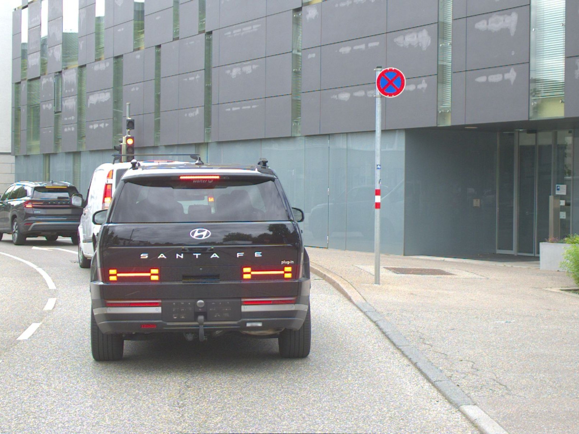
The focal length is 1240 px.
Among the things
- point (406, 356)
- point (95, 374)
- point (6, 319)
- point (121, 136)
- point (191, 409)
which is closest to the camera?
point (191, 409)

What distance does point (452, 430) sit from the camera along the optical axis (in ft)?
25.9

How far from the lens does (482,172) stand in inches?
1098

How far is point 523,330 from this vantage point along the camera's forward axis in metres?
12.9

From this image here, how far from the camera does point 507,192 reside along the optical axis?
1108 inches

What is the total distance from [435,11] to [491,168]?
158 inches

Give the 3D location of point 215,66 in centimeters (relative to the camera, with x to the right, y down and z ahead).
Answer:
(-216, -441, 3640)

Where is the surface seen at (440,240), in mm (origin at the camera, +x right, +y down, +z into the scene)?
(3338, 521, 27479)

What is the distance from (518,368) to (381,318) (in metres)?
3.63

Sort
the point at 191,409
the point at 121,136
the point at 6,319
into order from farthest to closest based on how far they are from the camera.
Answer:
1. the point at 121,136
2. the point at 6,319
3. the point at 191,409

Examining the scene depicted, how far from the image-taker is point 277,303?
9766mm

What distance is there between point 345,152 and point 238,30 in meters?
7.05

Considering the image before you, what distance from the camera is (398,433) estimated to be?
25.4 feet

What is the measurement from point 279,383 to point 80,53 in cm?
4080

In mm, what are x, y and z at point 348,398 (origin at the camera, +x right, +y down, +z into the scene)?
(428, 1308, 9030)

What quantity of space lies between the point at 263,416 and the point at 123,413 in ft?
3.11

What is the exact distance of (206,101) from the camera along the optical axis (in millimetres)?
37105

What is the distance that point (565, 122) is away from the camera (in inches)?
1057

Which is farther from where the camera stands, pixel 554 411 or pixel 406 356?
pixel 406 356

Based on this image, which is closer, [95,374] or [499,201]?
[95,374]

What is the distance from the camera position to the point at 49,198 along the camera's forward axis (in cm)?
3136

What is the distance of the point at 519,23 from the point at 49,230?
1361 centimetres
